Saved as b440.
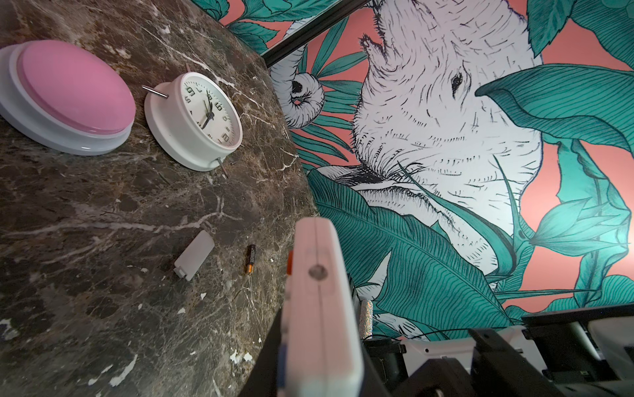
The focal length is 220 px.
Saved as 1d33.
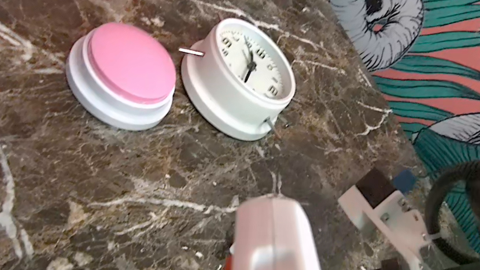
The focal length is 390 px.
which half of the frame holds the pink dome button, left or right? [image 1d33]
left
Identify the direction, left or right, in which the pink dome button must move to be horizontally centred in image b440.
right
